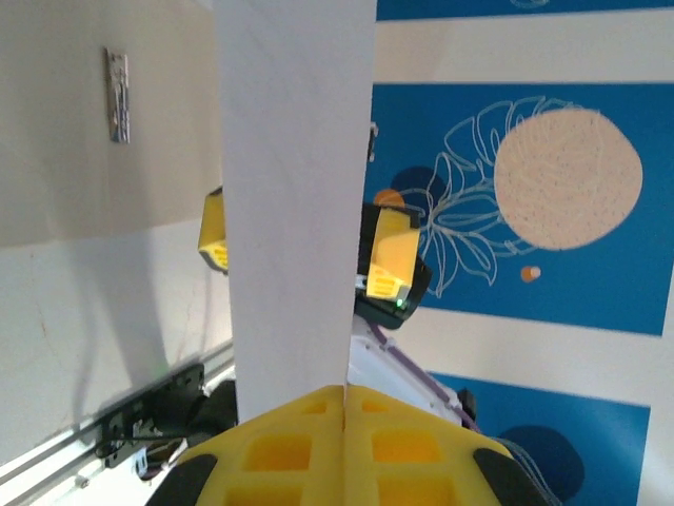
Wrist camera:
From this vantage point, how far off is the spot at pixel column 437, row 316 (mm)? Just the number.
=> 806
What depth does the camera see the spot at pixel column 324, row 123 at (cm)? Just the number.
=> 8.6
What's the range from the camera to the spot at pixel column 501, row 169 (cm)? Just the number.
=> 75.0
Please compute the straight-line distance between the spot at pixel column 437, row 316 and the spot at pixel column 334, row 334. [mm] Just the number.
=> 740
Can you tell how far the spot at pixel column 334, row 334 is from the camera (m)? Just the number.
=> 0.100
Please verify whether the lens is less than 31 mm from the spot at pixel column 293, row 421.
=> No.
